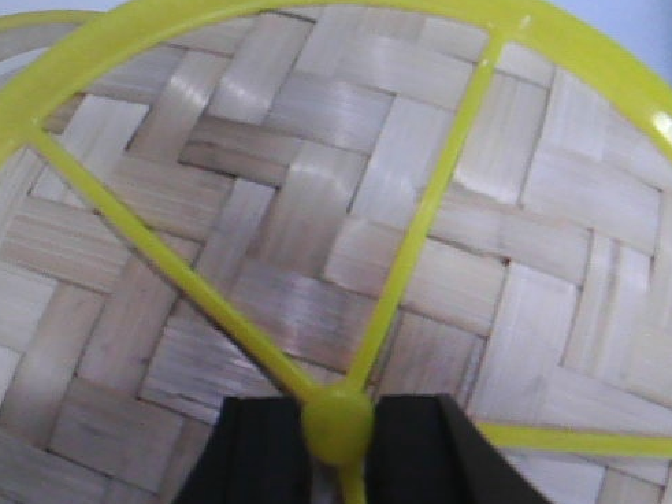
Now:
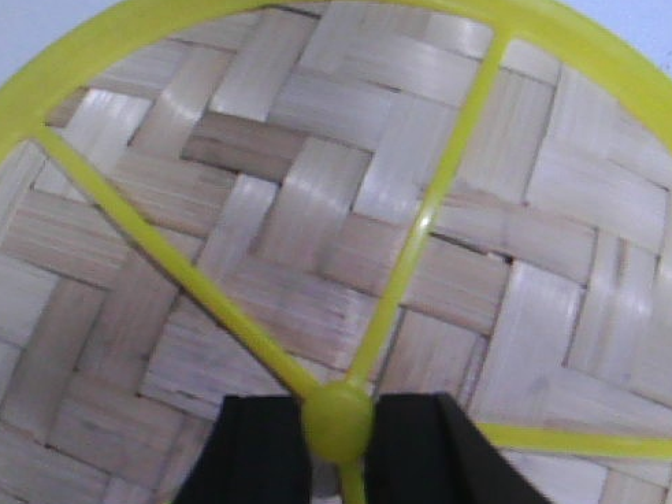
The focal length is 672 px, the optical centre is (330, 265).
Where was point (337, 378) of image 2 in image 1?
moved
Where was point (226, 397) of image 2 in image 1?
on the gripper
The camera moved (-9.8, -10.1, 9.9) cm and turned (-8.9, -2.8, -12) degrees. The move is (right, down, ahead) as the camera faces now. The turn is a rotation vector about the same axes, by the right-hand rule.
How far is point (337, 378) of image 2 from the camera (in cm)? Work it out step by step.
Same point in image 1: it moved, so can't triangulate
Estimated depth ≈ 13.2 cm
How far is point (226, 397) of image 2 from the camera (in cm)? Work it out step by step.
Same point in image 1: it moves with the camera, so can't triangulate
Estimated depth ≈ 11.0 cm
